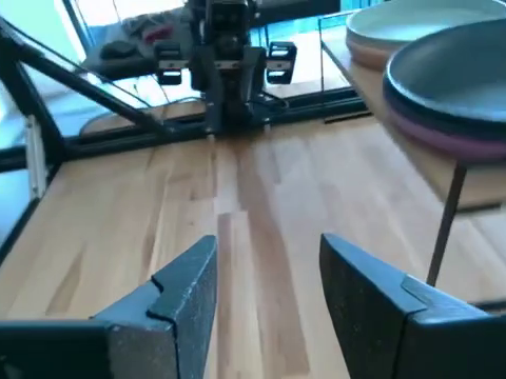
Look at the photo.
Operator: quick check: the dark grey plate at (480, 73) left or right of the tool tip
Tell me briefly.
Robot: My answer: right.
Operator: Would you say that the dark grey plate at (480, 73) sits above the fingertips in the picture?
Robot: Yes.
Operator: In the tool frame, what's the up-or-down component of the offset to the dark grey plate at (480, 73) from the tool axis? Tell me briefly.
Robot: About 47 millimeters up.
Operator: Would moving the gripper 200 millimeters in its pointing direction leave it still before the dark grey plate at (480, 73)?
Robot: Yes
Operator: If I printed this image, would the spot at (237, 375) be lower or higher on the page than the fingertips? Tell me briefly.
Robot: In the image, the spot at (237, 375) appears lower than the fingertips.
